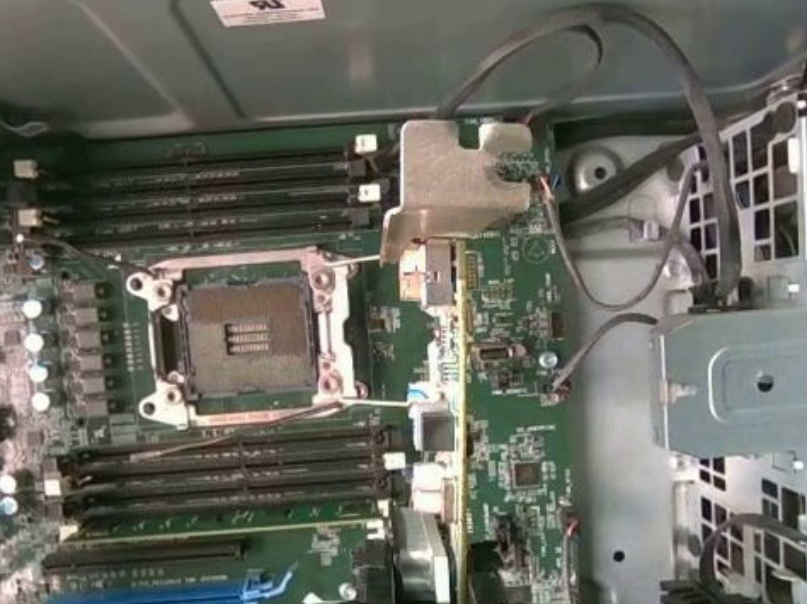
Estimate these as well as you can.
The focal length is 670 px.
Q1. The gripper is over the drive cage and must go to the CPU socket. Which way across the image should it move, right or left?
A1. Left.

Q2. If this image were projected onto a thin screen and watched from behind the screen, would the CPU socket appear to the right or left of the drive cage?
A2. Right.

